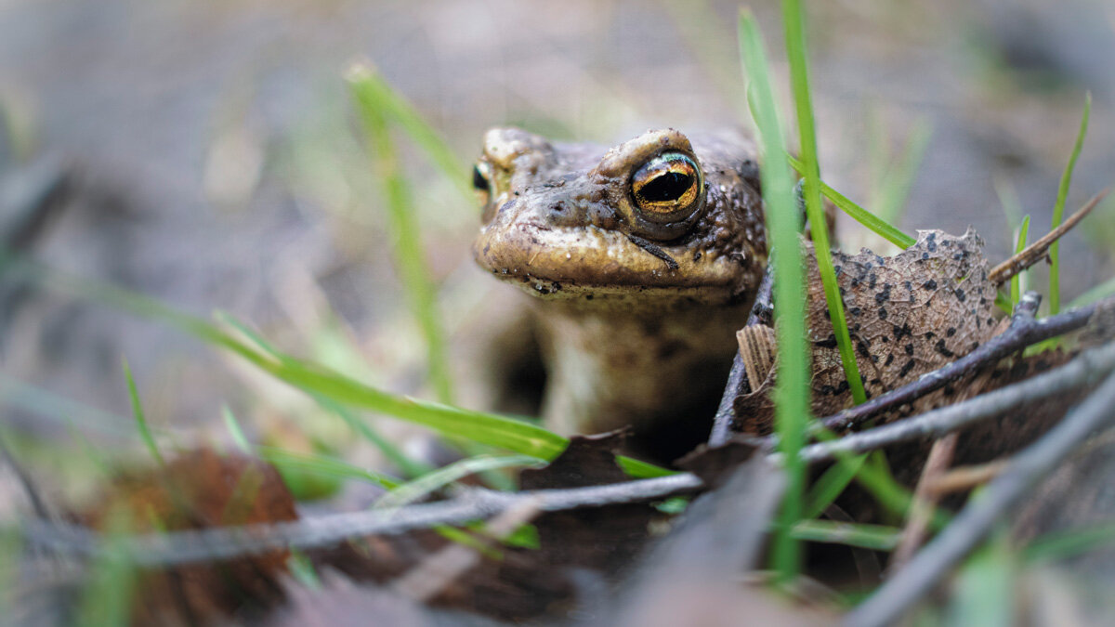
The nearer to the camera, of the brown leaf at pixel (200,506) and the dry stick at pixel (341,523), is the dry stick.
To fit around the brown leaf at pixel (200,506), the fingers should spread 1.0 in.
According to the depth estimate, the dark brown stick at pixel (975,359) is 4.2 in from the camera.
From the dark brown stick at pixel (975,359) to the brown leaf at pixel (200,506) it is 4.7 in.
